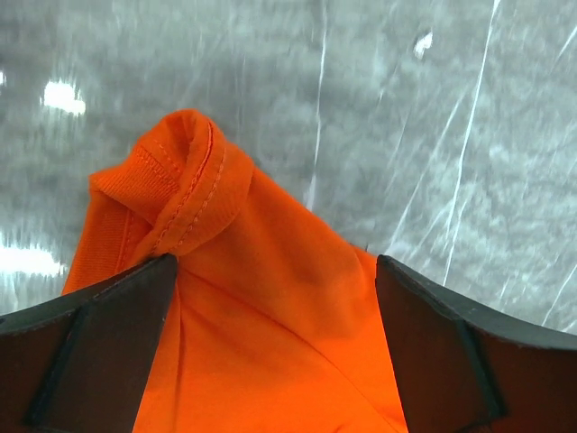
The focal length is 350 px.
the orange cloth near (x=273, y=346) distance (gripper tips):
5 cm
